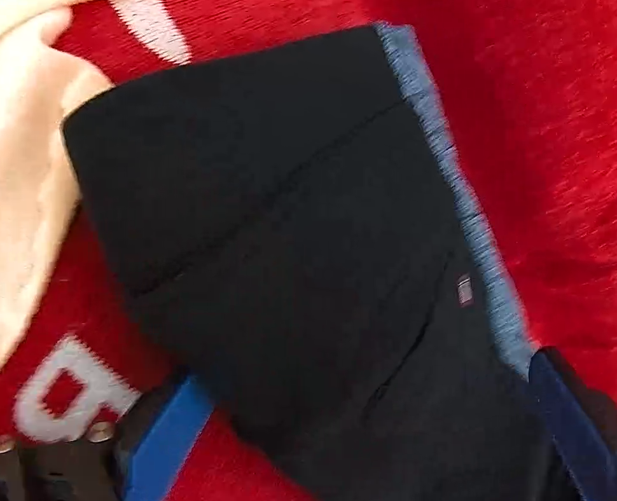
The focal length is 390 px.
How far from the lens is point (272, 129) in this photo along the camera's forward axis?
0.125 metres

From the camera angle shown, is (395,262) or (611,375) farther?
(611,375)

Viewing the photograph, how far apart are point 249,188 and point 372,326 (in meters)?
0.070

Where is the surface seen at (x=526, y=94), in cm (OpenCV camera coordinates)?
(13.0, -9.6, 19.7)

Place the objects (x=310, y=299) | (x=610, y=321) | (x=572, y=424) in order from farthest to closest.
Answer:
1. (x=610, y=321)
2. (x=310, y=299)
3. (x=572, y=424)

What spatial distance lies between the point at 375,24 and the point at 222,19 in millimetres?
69

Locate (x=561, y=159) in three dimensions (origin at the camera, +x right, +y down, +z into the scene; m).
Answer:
(0.163, -0.059, 0.211)

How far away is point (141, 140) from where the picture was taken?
99mm

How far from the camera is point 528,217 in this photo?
24.9 centimetres

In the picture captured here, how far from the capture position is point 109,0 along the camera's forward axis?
0.352ft

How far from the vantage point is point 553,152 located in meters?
0.211

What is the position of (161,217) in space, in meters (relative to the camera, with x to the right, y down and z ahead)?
(-0.040, -0.009, 0.102)

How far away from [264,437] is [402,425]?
6.8 centimetres

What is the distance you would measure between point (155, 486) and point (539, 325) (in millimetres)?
346

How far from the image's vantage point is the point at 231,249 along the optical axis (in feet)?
0.369

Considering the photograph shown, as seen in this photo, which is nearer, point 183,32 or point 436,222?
point 183,32

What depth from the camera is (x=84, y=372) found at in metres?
0.093

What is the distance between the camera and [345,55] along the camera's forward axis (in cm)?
14.5

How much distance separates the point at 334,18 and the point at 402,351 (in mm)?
178

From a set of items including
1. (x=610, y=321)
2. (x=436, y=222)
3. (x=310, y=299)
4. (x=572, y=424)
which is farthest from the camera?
(x=610, y=321)

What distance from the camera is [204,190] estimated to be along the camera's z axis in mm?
110

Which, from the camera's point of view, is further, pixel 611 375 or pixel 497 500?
pixel 611 375

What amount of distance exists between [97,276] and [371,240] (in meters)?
0.099
